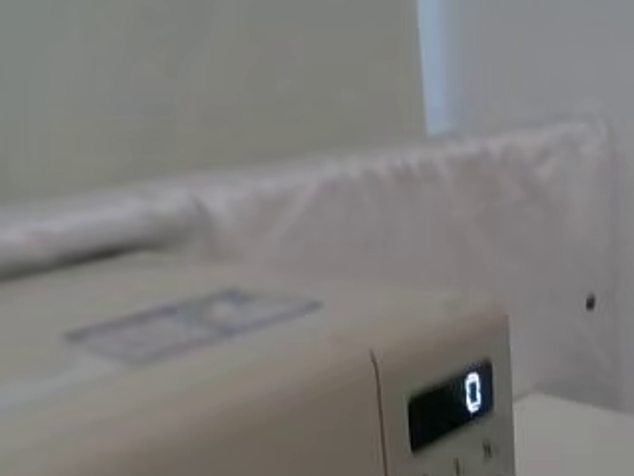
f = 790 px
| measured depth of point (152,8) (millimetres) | 696 |
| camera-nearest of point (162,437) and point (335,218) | point (162,437) |
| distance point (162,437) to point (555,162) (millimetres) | 721 |
